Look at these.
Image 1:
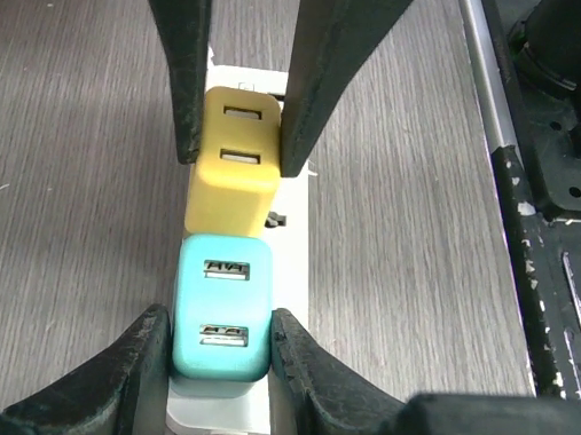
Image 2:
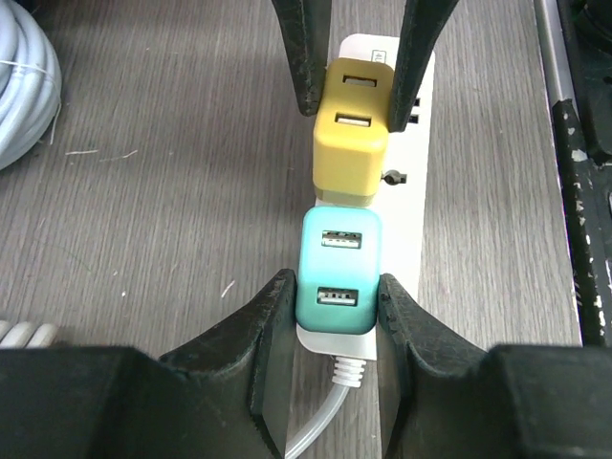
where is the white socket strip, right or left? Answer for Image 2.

right

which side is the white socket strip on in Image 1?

left

